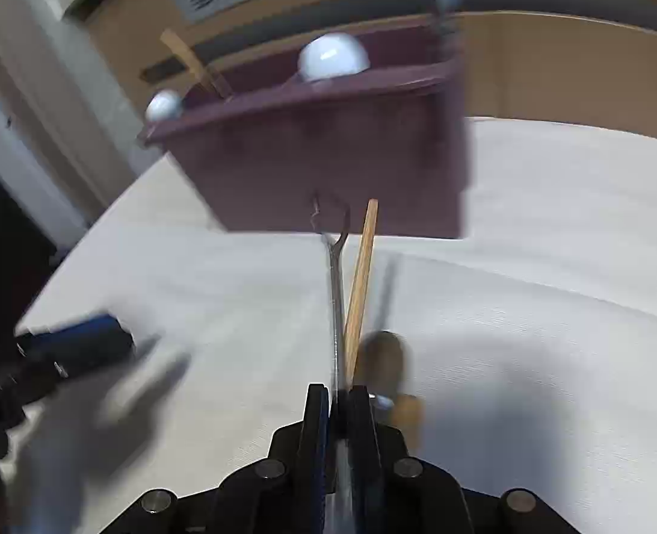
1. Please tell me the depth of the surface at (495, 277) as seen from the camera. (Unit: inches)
~6.9 in
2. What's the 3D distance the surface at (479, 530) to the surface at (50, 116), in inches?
~22.5 in
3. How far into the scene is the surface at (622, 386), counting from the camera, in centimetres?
~11.6 cm
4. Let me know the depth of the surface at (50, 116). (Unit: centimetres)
~36.5 cm
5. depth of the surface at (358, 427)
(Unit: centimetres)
~9.1 cm
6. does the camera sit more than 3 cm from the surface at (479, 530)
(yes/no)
Yes
